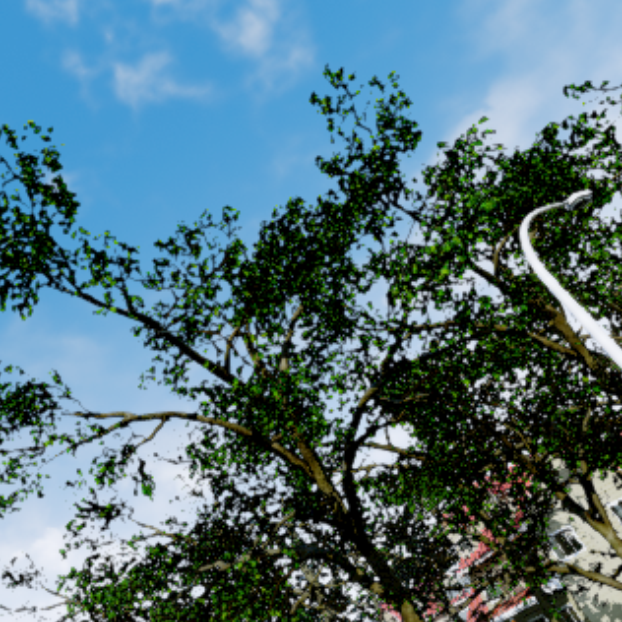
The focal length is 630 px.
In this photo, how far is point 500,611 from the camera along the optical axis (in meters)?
40.1

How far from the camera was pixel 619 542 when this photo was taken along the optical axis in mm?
11388

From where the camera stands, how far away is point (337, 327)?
2000 centimetres

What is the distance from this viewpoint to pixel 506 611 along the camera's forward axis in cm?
3880

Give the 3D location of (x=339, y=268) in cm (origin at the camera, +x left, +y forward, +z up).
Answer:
(-53, 1605, 124)

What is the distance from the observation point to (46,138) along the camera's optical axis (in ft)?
34.0

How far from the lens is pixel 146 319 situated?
14.2 m

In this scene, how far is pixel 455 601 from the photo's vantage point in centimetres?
7610

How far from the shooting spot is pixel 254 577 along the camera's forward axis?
15.3m

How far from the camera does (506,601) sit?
4152 centimetres
